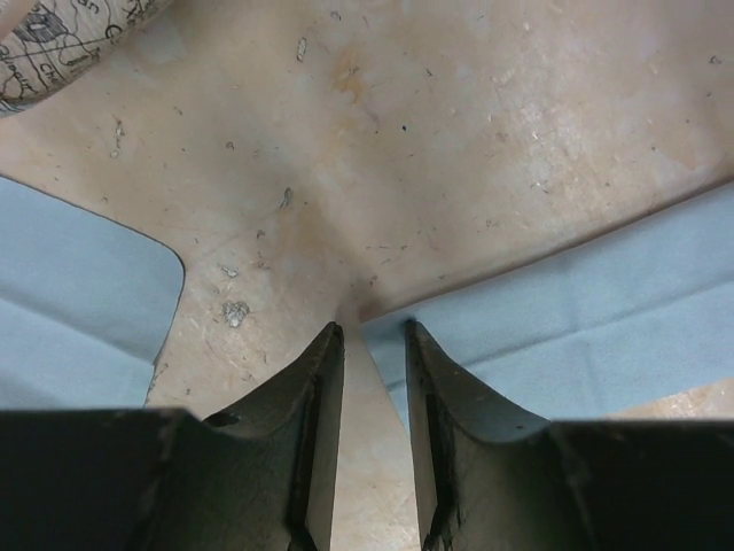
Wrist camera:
The z-distance from the camera to point (x=700, y=458) is 32 millimetres.
The camera depth at point (x=205, y=233) is 143 millimetres.
The straight-line distance between point (x=617, y=172) and point (x=700, y=458) is 125 millimetres.
A straight line from point (x=436, y=164) to point (x=443, y=464) would be 94 millimetres long.
Measured from the camera, the closer of point (x=443, y=464) and point (x=617, y=172) is point (x=443, y=464).
